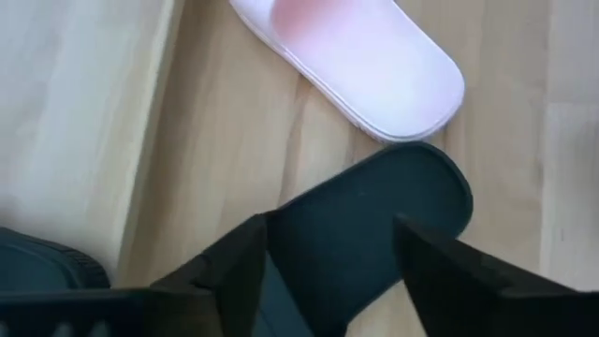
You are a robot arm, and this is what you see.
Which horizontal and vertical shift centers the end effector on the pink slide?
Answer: 2.7 cm right, 6.9 cm up
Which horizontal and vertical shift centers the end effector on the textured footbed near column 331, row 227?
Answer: 1.0 cm right, 5.2 cm down
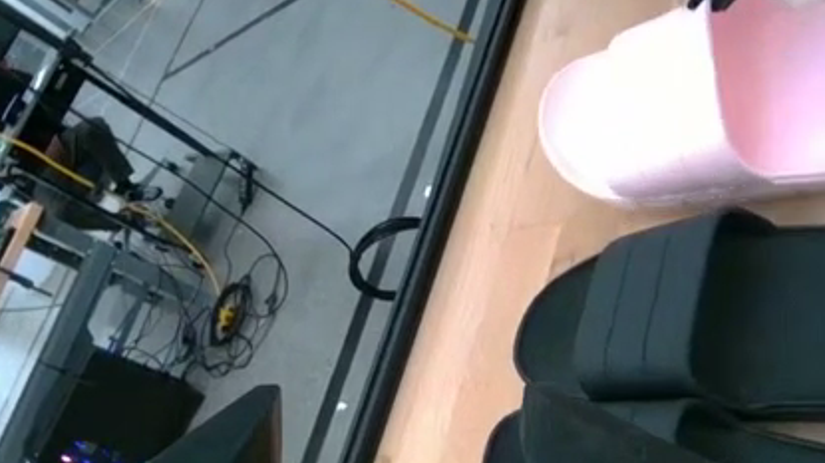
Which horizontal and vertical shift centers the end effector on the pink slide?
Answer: 20.2 cm right, 3.8 cm up
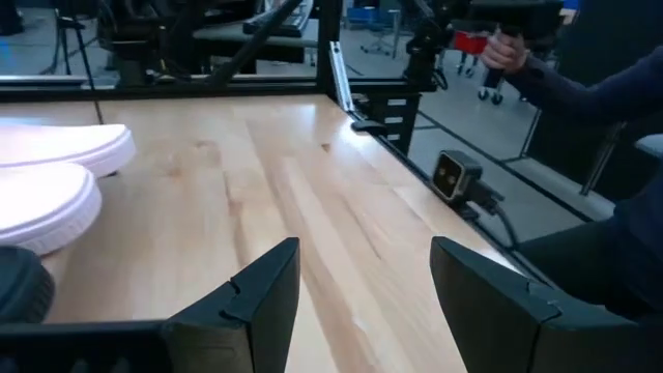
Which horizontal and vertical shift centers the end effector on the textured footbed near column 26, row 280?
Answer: 16.2 cm left, 4.2 cm down
